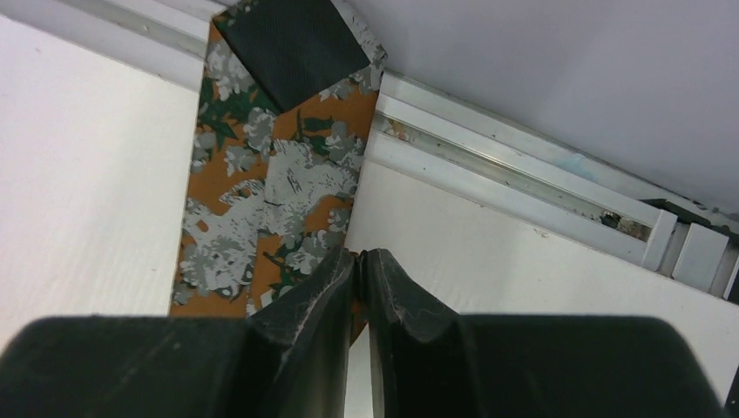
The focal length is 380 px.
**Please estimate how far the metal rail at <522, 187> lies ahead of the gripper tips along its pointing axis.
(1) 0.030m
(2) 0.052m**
2

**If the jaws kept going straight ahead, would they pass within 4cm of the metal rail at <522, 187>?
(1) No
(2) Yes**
1

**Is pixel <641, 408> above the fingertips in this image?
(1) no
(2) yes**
1

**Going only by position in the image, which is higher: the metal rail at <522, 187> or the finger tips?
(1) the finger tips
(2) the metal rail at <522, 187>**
2

